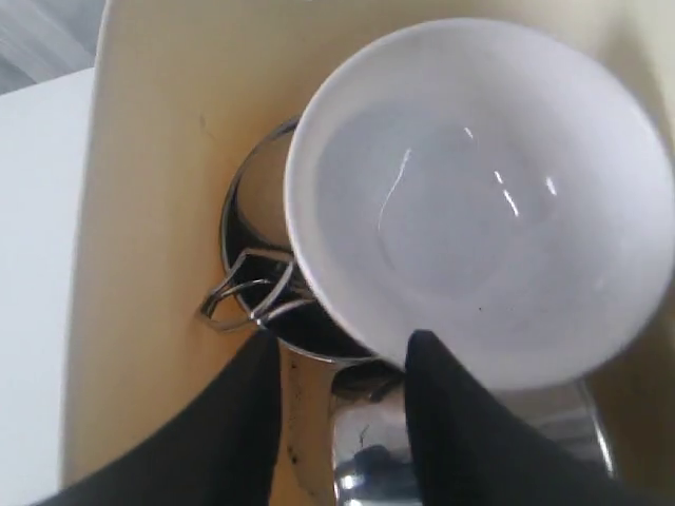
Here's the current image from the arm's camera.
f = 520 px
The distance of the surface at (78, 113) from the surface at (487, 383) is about 0.33 m.
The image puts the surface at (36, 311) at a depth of 0.32 m.
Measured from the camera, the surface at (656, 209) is 0.16 m away.
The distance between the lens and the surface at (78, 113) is 0.36 m.
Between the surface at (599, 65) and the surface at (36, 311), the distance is 0.32 m.
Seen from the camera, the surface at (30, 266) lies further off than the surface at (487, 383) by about 0.18 m.
